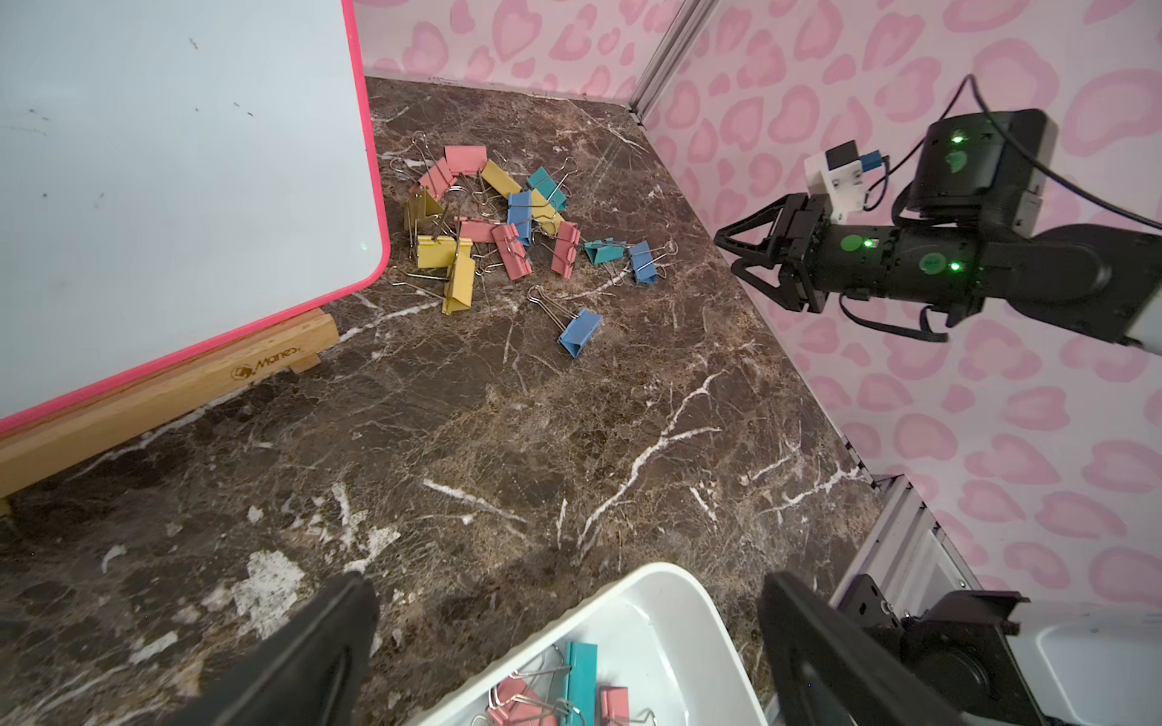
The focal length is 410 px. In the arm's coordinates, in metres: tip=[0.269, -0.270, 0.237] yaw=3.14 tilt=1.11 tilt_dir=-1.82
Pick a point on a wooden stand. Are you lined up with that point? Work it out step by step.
Wooden stand: pixel (103, 421)
Going straight down, the gripper lands at: (417, 627)
Error right in the picture ~ -0.169 m
Error up in the picture ~ 0.075 m
Picture right, in the arm's axes = (cos(yaw), sin(yaw)) = (cos(3.14), sin(3.14)) = (-1.000, 0.002)
Picture up, in the arm's axes = (-sin(yaw), cos(yaw)) = (-0.002, -1.000)
Move = error right * picture right + error up * picture up = -0.169 * (-1.000, 0.002) + 0.075 * (-0.002, -1.000) = (0.169, -0.075) m
Goal = tip + move = (0.269, -0.270) + (0.169, -0.075) = (0.438, -0.345) m
Distance to move = sqrt(0.169**2 + (-0.075)**2) = 0.185 m
Lined up (within 0.02 m)? 0.185 >= 0.02, so no
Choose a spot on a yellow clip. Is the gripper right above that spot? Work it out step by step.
Yellow clip: pixel (462, 273)
Going straight down, the gripper lands at: (417, 627)
Error right in the picture ~ -0.015 m (measured in the arm's xy plane; from this camera angle, the point appears right of the landing spot)
Error up in the picture ~ 0.253 m
Picture right, in the arm's axes = (cos(yaw), sin(yaw)) = (cos(3.14), sin(3.14)) = (-1.000, 0.002)
Picture up, in the arm's axes = (-sin(yaw), cos(yaw)) = (-0.002, -1.000)
Move = error right * picture right + error up * picture up = -0.015 * (-1.000, 0.002) + 0.253 * (-0.002, -1.000) = (0.014, -0.253) m
Goal = tip + move = (0.269, -0.270) + (0.014, -0.253) = (0.283, -0.523) m
Distance to move = sqrt(0.014**2 + (-0.253)**2) = 0.253 m
Lined up (within 0.02 m)? 0.253 >= 0.02, so no
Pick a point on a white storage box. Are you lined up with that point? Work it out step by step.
White storage box: pixel (651, 621)
Going straight down, the gripper lands at: (417, 627)
Error right in the picture ~ 0.179 m
Error up in the picture ~ 0.005 m
Picture right, in the arm's axes = (cos(yaw), sin(yaw)) = (cos(3.14), sin(3.14)) = (-1.000, 0.002)
Picture up, in the arm's axes = (-sin(yaw), cos(yaw)) = (-0.002, -1.000)
Move = error right * picture right + error up * picture up = 0.179 * (-1.000, 0.002) + 0.005 * (-0.002, -1.000) = (-0.179, -0.005) m
Goal = tip + move = (0.269, -0.270) + (-0.179, -0.005) = (0.090, -0.275) m
Distance to move = sqrt((-0.179)**2 + (-0.005)**2) = 0.179 m
Lined up (within 0.02 m)? 0.179 >= 0.02, so no
